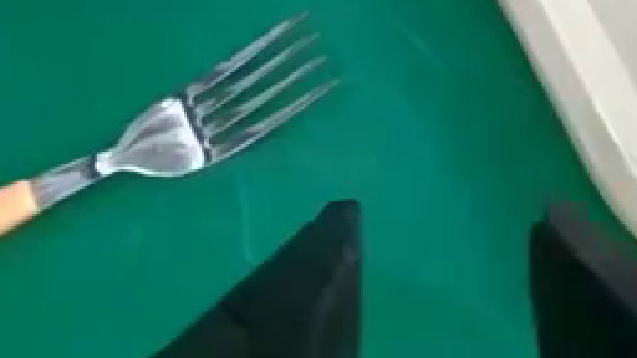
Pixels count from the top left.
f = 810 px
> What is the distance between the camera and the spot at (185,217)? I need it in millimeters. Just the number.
234
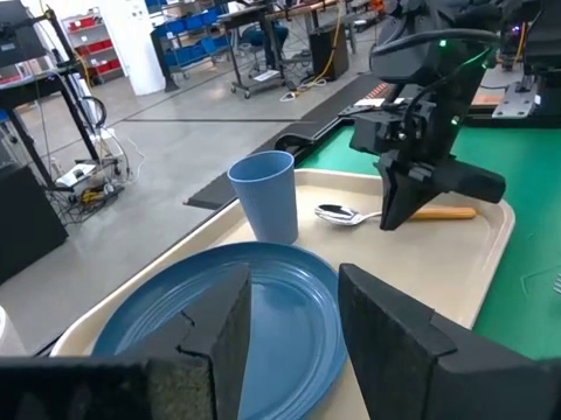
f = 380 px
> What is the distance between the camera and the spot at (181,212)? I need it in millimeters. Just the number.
2485
